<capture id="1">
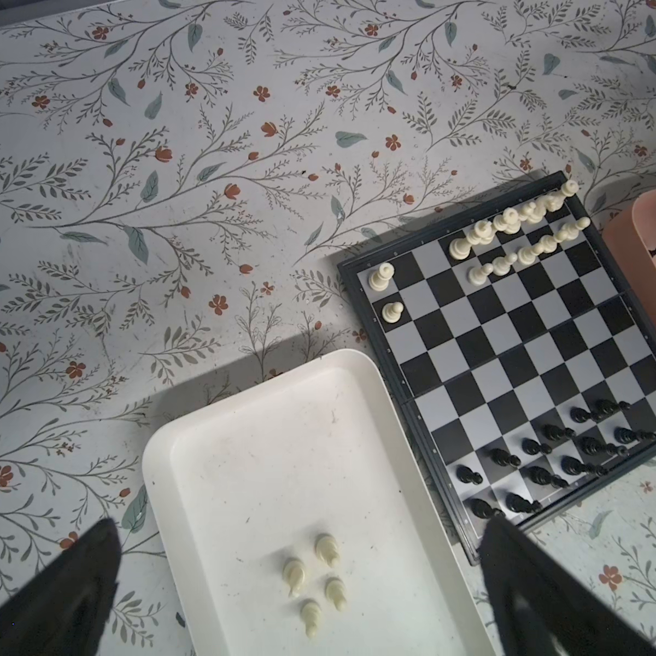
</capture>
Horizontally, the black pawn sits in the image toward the right.
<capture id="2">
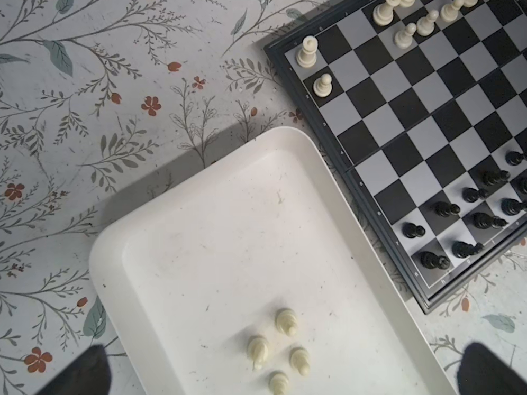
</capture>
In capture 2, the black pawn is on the right.
